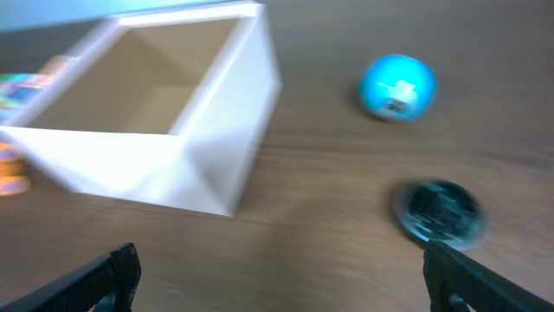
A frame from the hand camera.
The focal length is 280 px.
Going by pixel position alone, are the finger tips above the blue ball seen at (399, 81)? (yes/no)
No.
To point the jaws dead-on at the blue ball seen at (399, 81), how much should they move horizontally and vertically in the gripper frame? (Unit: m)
It's 0.108 m to the right and 0.028 m up.
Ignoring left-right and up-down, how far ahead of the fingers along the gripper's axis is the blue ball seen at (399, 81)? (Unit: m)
0.178 m along the approach axis.
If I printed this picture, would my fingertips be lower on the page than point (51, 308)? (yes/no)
No.
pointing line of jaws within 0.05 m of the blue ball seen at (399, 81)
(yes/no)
no
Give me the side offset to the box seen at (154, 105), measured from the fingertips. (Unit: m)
About 0.167 m to the left.
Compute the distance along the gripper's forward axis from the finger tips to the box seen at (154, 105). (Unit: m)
Around 0.305 m to go.
